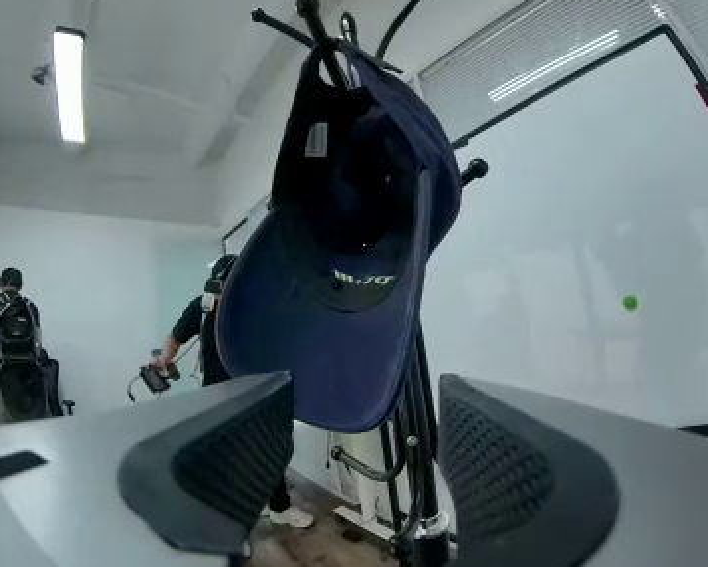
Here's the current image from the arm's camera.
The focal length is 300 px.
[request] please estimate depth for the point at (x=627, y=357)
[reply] 0.526m.
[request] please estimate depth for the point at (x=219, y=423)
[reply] 0.073m.
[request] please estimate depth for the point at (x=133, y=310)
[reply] 3.005m.
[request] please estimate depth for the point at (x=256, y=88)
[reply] 2.622m.
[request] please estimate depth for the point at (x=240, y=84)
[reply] 2.435m.
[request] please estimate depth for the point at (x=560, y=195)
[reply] 0.624m.
